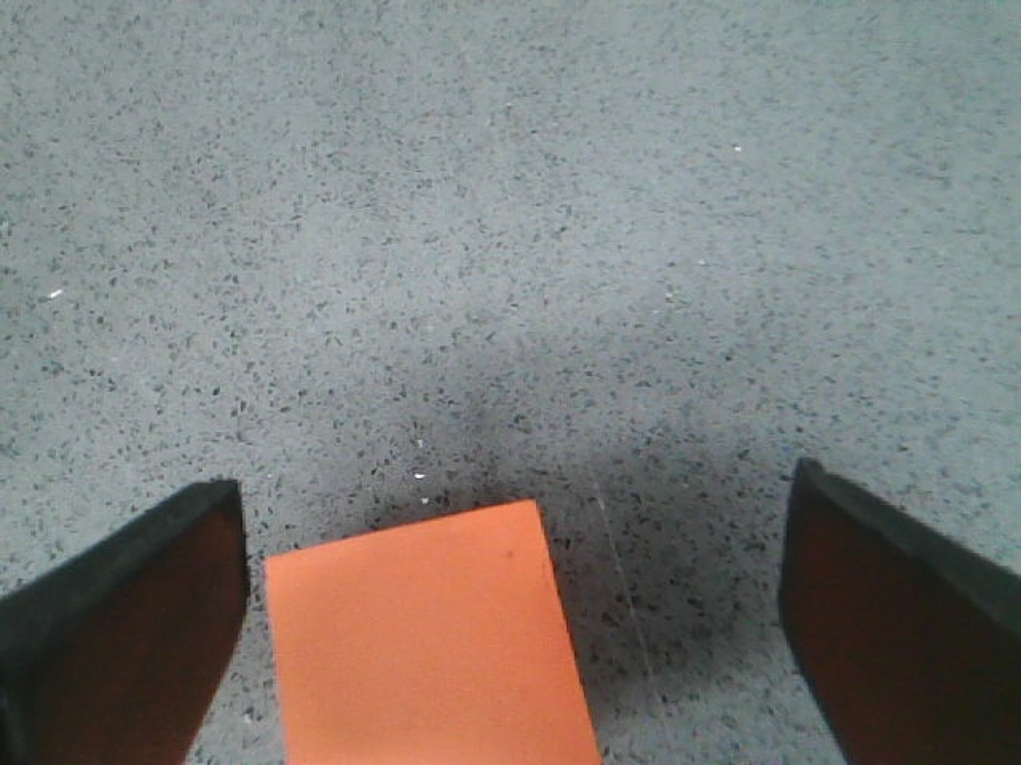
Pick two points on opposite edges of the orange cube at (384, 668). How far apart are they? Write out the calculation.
Real size ≈ 6.0 cm
Edge pixels: (279, 690), (568, 630)
Size in the image = √((568 − 279)² + (690 − 630)²) = 295 px
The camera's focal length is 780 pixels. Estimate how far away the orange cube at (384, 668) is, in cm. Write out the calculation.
Distance = focal length × real size ÷ size in the image = 780 × 6.0 ÷ 295 = 15.9 cm
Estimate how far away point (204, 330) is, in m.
0.255
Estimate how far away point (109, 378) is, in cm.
24.6
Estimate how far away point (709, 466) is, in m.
0.247
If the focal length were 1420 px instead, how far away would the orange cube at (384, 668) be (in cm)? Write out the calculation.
Distance = focal length × real size ÷ size in the image = 1420 × 6.0 ÷ 295 = 28.9 cm
